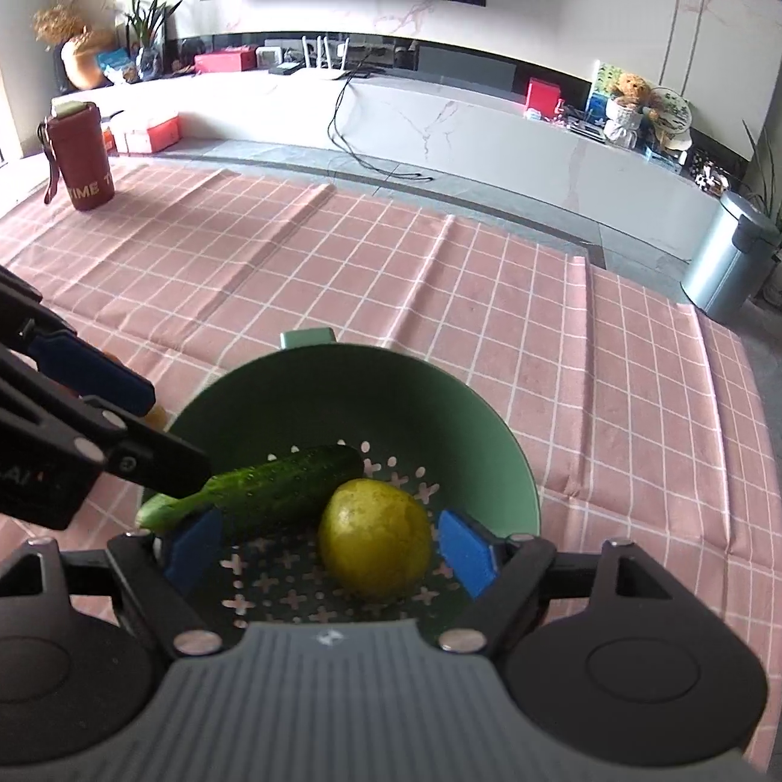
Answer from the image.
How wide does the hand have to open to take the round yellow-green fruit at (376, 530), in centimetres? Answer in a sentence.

The physical width of the round yellow-green fruit at (376, 530) comes out to 6.2 cm.

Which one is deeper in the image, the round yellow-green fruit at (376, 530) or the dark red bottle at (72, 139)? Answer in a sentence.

Given the dark red bottle at (72, 139) and the round yellow-green fruit at (376, 530), the farther one from the lens is the dark red bottle.

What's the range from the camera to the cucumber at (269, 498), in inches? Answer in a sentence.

From the viewpoint of this photo, the cucumber at (269, 498) is 8.8 in away.

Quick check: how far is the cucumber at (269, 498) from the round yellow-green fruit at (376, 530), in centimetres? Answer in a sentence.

The distance separating the cucumber at (269, 498) and the round yellow-green fruit at (376, 530) is roughly 5.6 cm.

